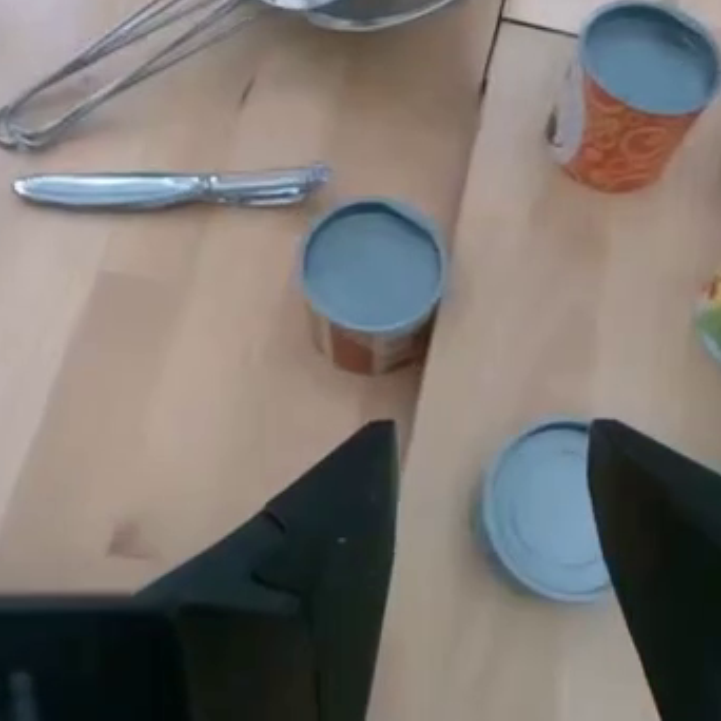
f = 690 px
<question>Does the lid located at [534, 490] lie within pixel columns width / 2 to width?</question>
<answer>yes</answer>
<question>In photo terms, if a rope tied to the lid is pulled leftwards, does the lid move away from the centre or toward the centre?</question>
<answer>toward the centre</answer>
